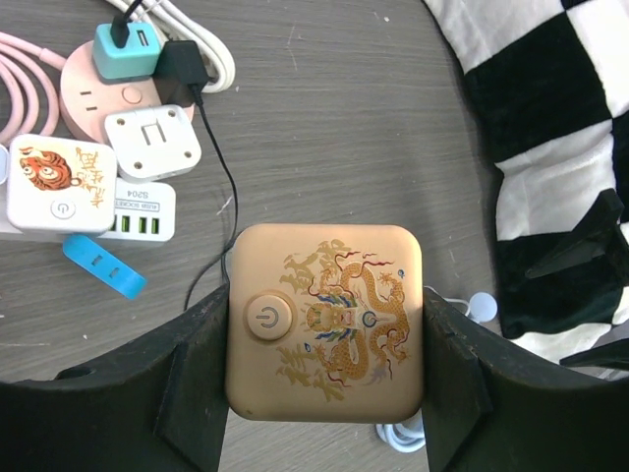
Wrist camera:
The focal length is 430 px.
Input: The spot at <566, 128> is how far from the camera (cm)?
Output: 53.4cm
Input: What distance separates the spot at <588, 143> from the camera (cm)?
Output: 51.8cm
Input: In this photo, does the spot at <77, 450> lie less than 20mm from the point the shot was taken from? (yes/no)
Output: no
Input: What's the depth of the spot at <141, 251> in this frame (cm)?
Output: 36.2cm
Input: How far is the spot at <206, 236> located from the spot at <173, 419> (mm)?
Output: 315mm
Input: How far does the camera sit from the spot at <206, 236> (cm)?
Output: 39.4cm
